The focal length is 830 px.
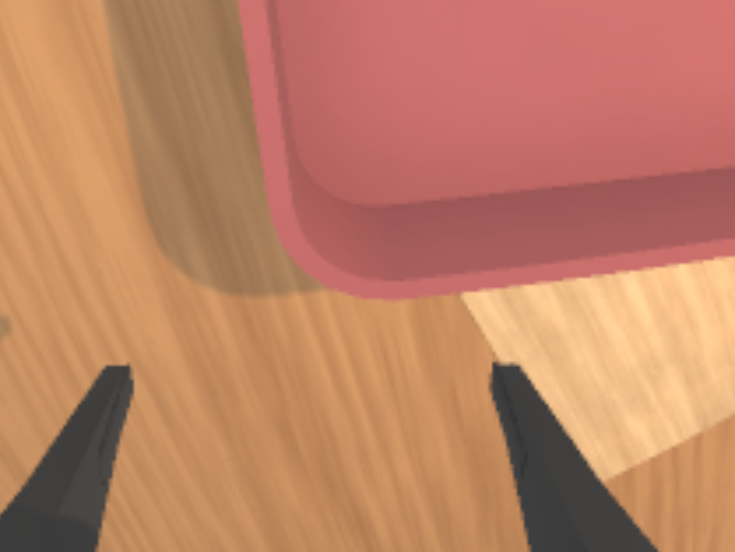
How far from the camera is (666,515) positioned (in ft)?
1.381

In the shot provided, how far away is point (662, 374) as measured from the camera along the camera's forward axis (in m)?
0.365

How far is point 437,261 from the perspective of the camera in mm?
268

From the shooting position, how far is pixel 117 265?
1.032 feet

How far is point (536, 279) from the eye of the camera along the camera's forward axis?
264mm

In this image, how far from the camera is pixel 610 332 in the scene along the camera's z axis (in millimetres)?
349
